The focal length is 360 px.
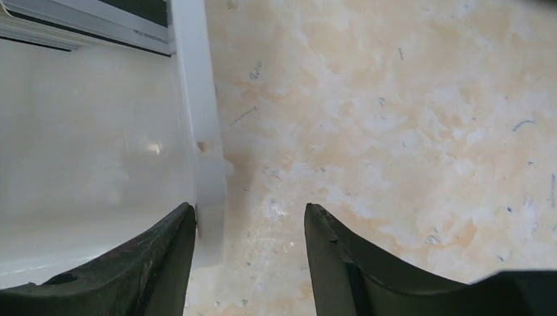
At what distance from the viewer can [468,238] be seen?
243 millimetres

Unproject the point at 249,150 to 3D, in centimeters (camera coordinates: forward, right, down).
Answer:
(19.9, -1.7, -0.4)

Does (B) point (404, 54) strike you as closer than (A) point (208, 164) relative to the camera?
No

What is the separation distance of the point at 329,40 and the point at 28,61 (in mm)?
157

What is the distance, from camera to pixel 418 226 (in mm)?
232

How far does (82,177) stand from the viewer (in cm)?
17.6

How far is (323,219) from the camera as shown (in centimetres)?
12.0

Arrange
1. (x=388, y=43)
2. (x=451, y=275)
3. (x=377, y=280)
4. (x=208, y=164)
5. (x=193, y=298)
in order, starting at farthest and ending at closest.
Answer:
(x=451, y=275)
(x=388, y=43)
(x=193, y=298)
(x=208, y=164)
(x=377, y=280)

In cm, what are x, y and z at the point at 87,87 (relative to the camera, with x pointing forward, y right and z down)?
(17.4, -9.6, -3.6)

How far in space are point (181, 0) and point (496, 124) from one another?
0.728 feet

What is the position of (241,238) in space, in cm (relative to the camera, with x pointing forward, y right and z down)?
(20.1, -2.1, 4.6)

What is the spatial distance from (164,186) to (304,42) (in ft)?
0.366

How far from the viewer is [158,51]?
0.162m

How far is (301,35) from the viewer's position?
7.97 inches

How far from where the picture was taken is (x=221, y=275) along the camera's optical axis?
19.9 centimetres

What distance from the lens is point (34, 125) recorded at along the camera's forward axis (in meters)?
0.168

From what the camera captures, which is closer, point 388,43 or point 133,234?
point 133,234

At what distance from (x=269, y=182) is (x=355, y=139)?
0.058m

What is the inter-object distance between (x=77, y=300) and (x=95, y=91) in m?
0.150

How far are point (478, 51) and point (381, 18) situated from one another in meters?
0.072

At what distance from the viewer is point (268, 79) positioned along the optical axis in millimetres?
199

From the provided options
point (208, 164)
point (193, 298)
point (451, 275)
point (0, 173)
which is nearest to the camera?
point (208, 164)

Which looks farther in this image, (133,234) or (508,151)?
(508,151)
